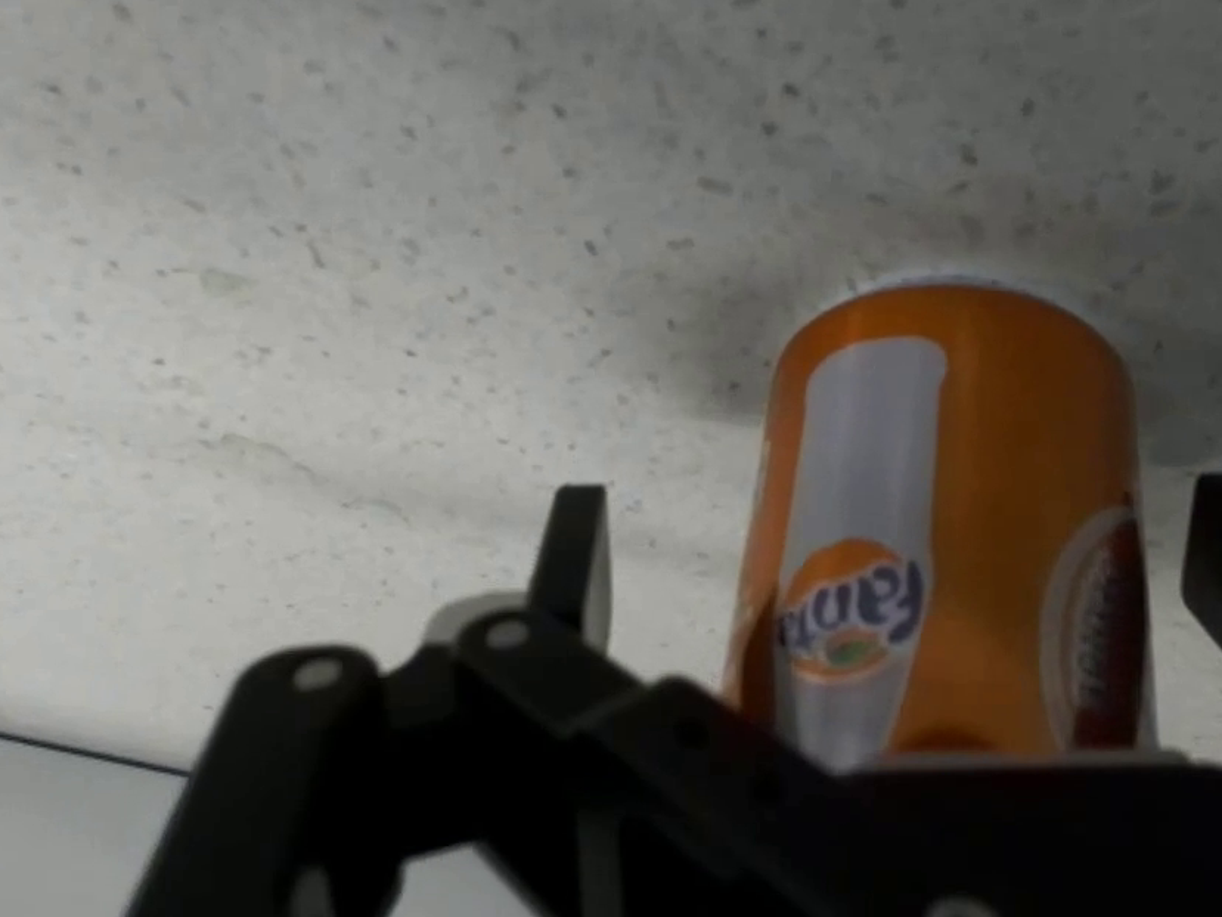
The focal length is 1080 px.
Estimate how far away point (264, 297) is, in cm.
18.6
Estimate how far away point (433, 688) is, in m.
0.115
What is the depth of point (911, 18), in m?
0.119
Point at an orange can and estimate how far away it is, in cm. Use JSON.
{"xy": [943, 606], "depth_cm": 12.5}
